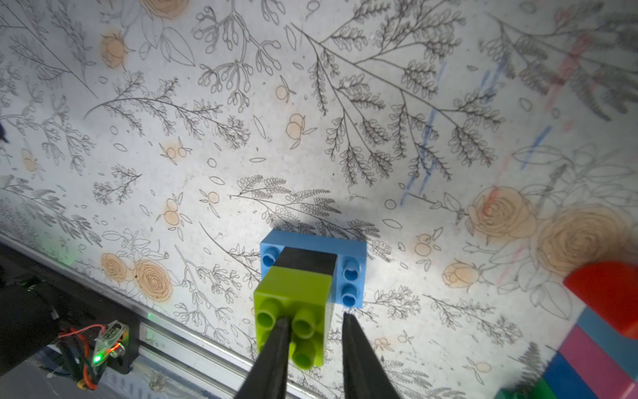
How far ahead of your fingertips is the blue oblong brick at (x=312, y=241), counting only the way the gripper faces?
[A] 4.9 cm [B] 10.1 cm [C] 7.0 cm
[A] 4.9 cm
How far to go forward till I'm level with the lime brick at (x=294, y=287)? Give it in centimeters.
1.0 cm
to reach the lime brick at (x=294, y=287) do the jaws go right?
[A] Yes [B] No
[B] No
